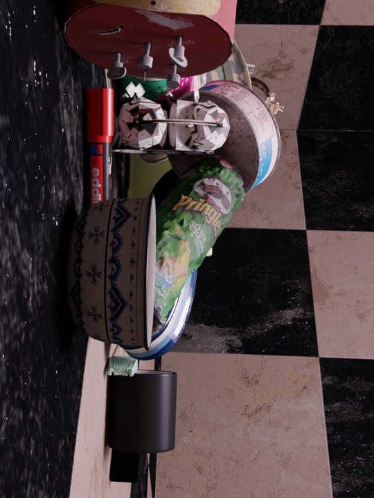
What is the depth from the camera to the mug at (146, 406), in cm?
76.1
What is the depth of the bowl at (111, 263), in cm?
47.0
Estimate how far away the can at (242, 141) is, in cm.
71.3
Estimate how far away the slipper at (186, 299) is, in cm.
75.0
